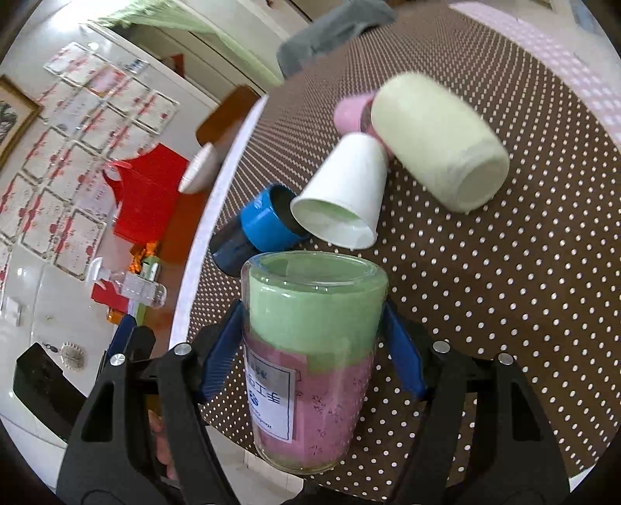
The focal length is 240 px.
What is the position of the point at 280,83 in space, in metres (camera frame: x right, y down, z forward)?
(-0.303, -1.525, 1.955)

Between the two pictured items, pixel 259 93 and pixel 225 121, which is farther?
pixel 259 93

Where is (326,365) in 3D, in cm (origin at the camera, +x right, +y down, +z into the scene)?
(0.6, 4.7, 8.2)

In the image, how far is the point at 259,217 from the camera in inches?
8.65

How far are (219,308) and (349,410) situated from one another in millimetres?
263

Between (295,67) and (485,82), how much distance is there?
2.560 ft

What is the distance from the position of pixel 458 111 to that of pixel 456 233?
0.286ft

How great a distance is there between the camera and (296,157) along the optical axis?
1.132ft

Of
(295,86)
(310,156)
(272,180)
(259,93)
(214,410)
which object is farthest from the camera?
(259,93)

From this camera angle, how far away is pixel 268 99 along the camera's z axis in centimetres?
63.2

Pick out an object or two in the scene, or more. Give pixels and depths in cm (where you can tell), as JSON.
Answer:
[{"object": "white paper cup", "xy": [342, 202], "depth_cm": 15.9}, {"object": "pale green cup", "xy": [439, 144], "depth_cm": 12.5}, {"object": "clear glass cup", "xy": [311, 350]}, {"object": "pink cup", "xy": [353, 113], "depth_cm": 20.6}]

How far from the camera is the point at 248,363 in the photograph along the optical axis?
0.095 metres

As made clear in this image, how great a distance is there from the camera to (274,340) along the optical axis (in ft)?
0.270

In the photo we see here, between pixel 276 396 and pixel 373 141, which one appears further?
pixel 373 141

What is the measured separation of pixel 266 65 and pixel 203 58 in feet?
2.059

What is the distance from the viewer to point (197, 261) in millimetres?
426

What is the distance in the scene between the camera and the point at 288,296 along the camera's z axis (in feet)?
0.262

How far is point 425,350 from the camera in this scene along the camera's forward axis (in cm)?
7.1
